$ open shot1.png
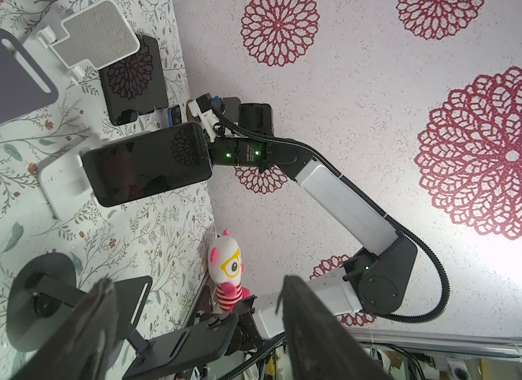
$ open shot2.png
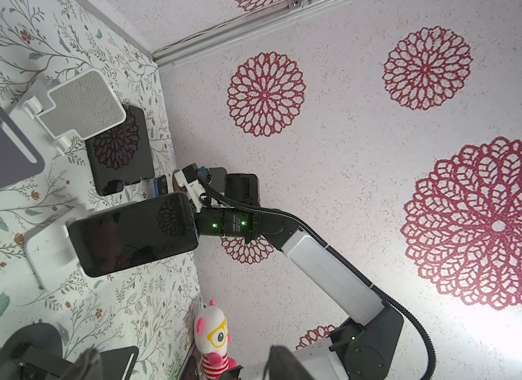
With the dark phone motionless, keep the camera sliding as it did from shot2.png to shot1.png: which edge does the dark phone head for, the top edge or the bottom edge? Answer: the top edge
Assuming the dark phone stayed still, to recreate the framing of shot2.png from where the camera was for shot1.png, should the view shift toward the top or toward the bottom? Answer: toward the top
